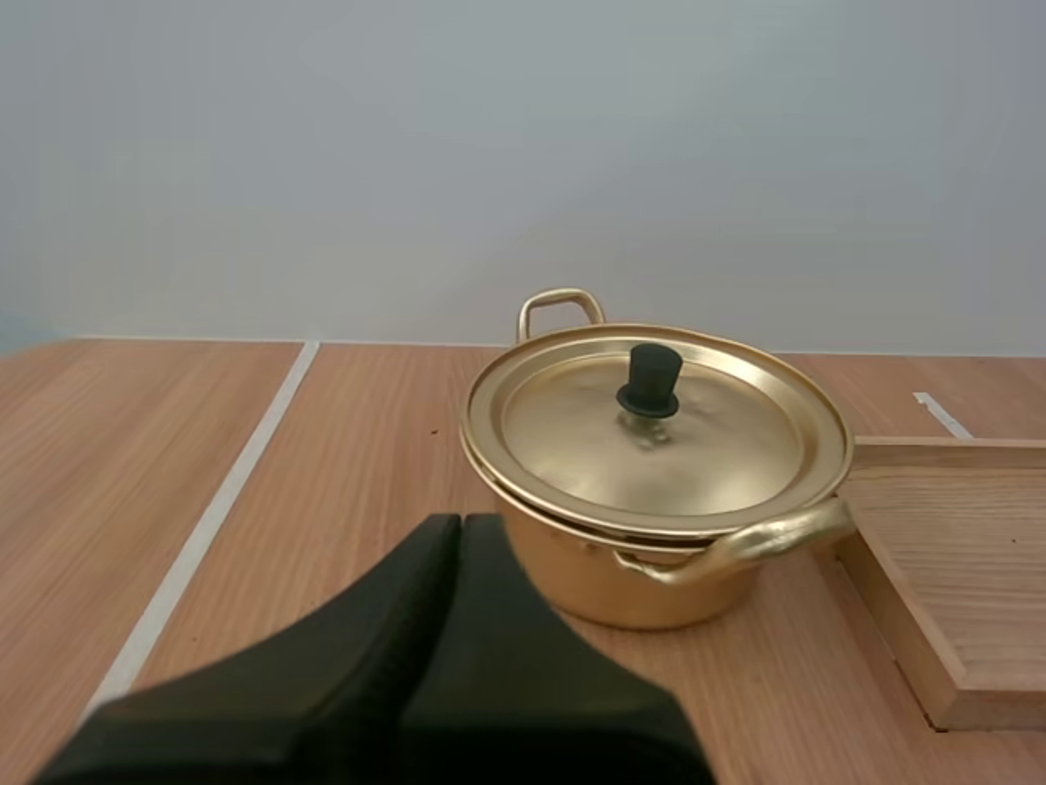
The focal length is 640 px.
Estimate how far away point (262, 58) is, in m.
0.389
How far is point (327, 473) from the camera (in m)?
0.359
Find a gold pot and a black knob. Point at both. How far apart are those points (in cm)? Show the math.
Gold pot: at (654, 493), depth ≈ 24.2 cm
Black knob: at (649, 376), depth ≈ 27.2 cm
Offset across the image ≈ 4.5 cm
Depth offset = 27.2 − 24.2 = 3.0 cm
Straight-line distance = √(offset across the image² + depth offset²) = √(4.5² + 3.0²) = 5.4 cm
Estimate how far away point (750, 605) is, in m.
0.287
